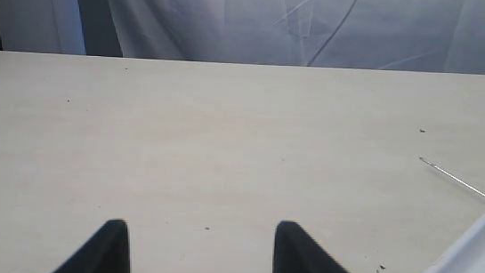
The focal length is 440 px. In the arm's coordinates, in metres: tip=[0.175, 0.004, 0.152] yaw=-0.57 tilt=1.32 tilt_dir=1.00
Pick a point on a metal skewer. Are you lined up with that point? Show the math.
Metal skewer: pixel (448, 174)
Going straight down, the gripper lands: below the image
Error right in the image ≈ 0.247 m
Error up in the image ≈ 0.251 m
Image right, in the arm's axes = (cos(yaw), sin(yaw)) = (cos(-0.57), sin(-0.57)) = (0.842, -0.540)
Image up, in the arm's axes = (-sin(yaw), cos(yaw)) = (0.540, 0.842)
Move = error right * image right + error up * image up = 0.247 * (0.842, -0.540) + 0.251 * (0.540, 0.842) = (0.344, 0.078) m
New position = tip + move = (0.175, 0.004) + (0.344, 0.078) = (0.519, 0.082) m
Length of the move = sqrt(0.344^2 + 0.078^2) = 0.353 m
Lined up (within 0.02 m)? 0.353 >= 0.02, so no
